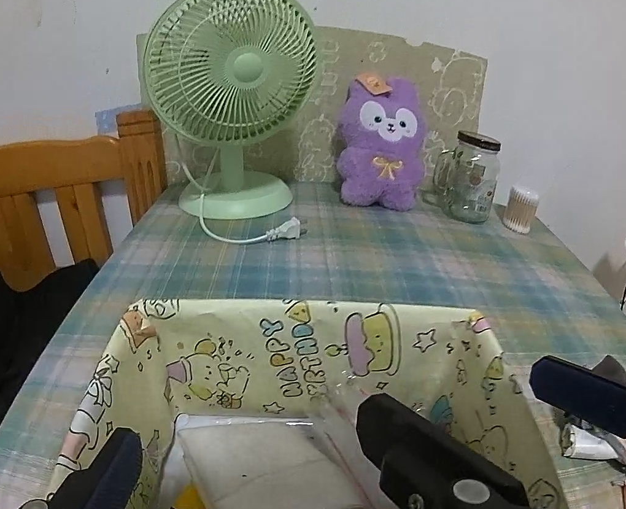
farther object (the surface at (60, 360) | the surface at (276, 479)):
the surface at (60, 360)
depth at the surface at (355, 207):
578 millimeters
depth of the surface at (227, 122):
419 millimeters
the surface at (413, 505) distance from the surface at (60, 360):
307 millimeters
camera-to-surface at (413, 505) distance:
61 millimeters
the surface at (464, 363) distance to camera:
196 millimeters
camera depth of the surface at (258, 248):
443 millimeters
